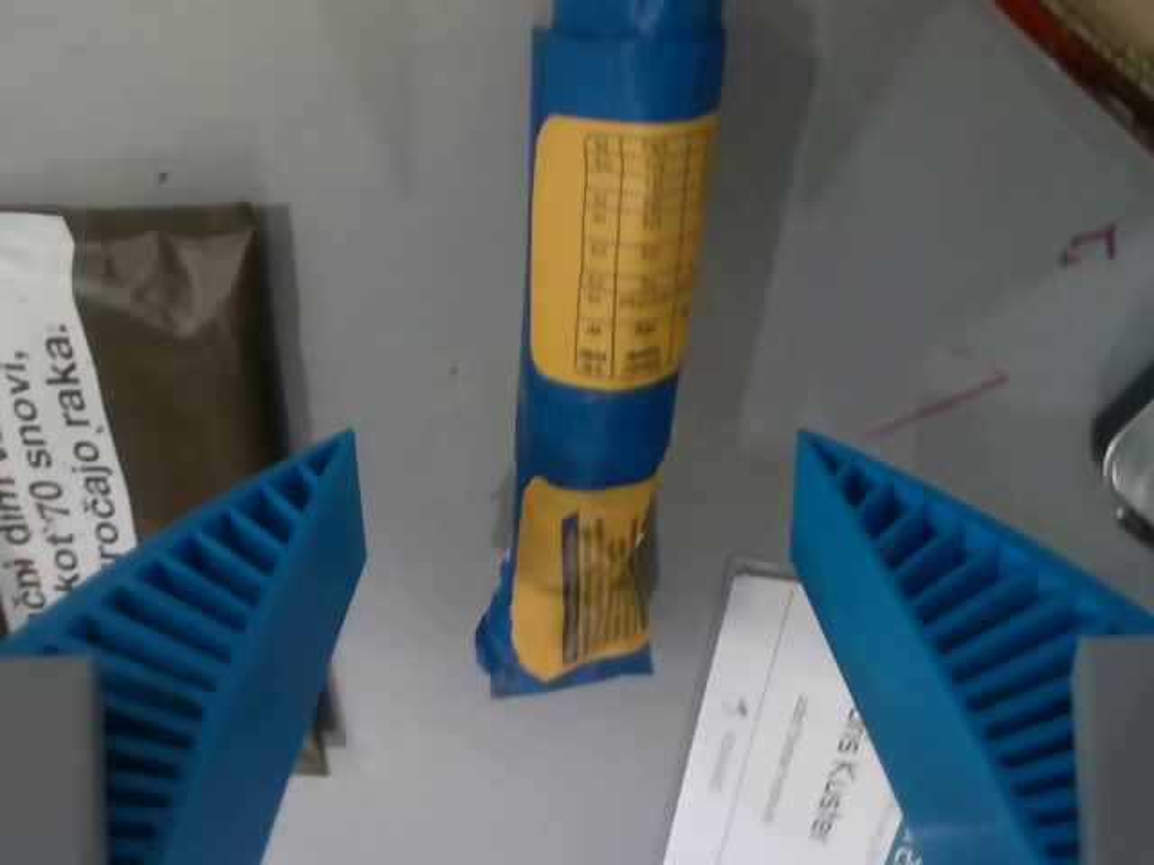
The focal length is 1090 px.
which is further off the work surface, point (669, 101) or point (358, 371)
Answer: point (669, 101)
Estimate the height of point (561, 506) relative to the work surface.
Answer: 3.1 centimeters
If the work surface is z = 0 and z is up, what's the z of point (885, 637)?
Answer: 12.3 centimeters
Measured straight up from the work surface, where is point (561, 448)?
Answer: 3.0 centimeters
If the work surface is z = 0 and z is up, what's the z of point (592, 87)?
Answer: 3.3 centimeters
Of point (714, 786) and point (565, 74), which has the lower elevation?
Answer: point (714, 786)
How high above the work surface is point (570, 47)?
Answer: 3.0 centimeters
